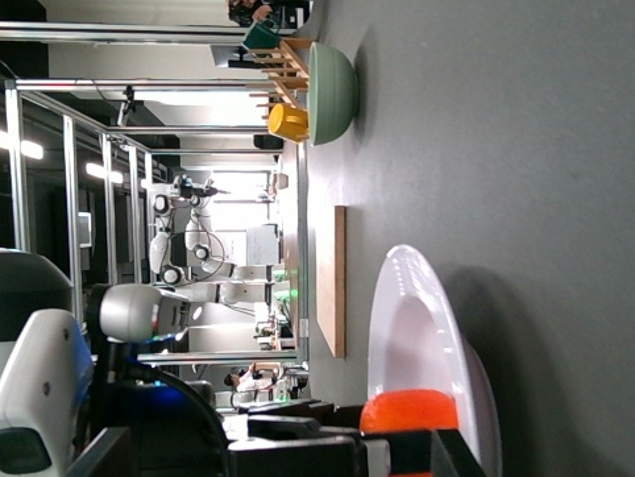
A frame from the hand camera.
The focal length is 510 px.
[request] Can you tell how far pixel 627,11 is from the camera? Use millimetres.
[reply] I'd say 166 millimetres.
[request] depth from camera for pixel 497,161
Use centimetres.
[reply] It's roughly 25.8 centimetres from the lens.
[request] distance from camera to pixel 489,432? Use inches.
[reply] 9.0 inches, roughly.
